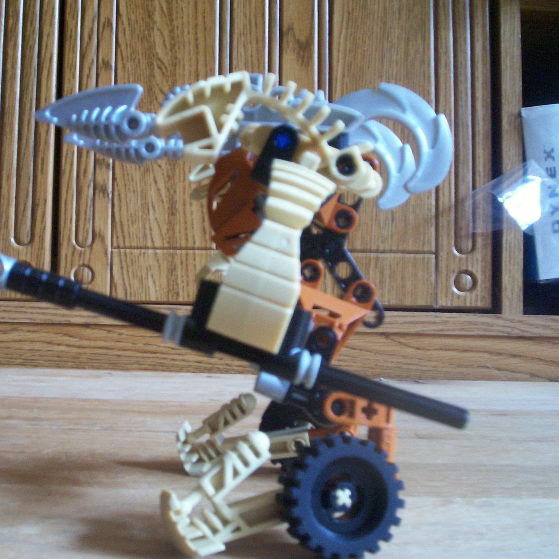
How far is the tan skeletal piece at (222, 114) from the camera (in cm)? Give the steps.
Endpoints: (155, 123), (364, 145)
Physical span ≈ 6.0 cm
Span in pixels = √((364 − 155)² + (145 − 123)²) = 210 px
Focal length ≈ 850 px
Distance from the camera = focal length × physical span ÷ span in pixels = 850 × 6.0 ÷ 210 = 24.3 cm
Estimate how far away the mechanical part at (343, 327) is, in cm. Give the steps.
Endpoints: (301, 261), (391, 462)
Physical span ≈ 6.3 cm
Span in pixels = √((391 − 301)² + (462 − 261)²) = 220 px
Distance from the camera = focal length × physical span ÷ span in pixels = 850 × 6.3 ÷ 220 = 24.3 cm
